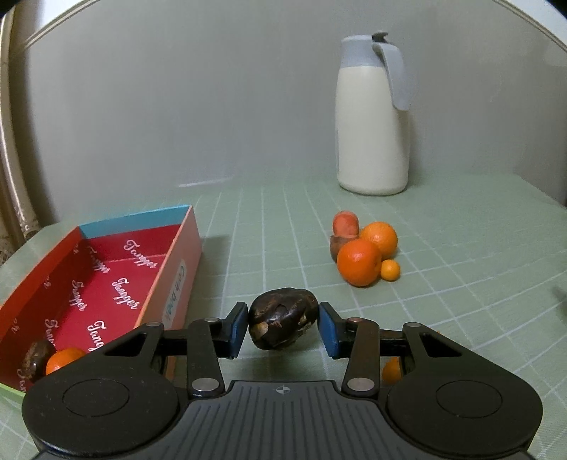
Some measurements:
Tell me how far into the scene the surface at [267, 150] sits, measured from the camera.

around 48.8 cm

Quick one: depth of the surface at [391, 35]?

around 37.5 cm

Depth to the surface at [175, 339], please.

around 9.1 cm

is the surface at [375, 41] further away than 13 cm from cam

yes

